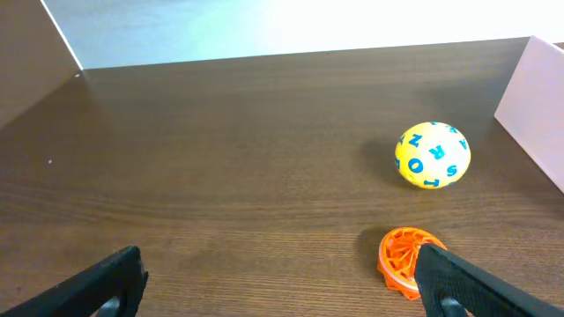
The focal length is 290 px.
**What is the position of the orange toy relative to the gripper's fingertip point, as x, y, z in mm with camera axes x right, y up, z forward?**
(97, -30, 132)

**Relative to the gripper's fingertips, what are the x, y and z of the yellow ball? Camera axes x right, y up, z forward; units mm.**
(133, 43, 158)

